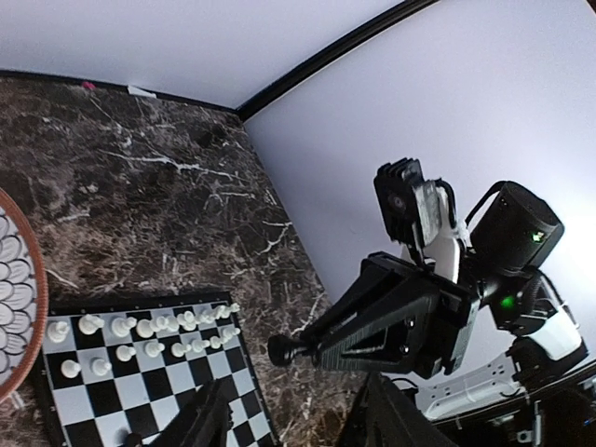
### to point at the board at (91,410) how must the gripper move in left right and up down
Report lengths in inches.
7.0 inches to the left, 5.8 inches down

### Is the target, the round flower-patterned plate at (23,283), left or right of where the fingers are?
left

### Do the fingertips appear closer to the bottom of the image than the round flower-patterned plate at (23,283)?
yes

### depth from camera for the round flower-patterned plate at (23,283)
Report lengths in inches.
8.1 inches

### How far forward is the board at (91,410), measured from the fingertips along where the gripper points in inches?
2.5 inches

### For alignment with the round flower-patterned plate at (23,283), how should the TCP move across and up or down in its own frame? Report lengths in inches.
9.1 inches to the left, 1.7 inches down

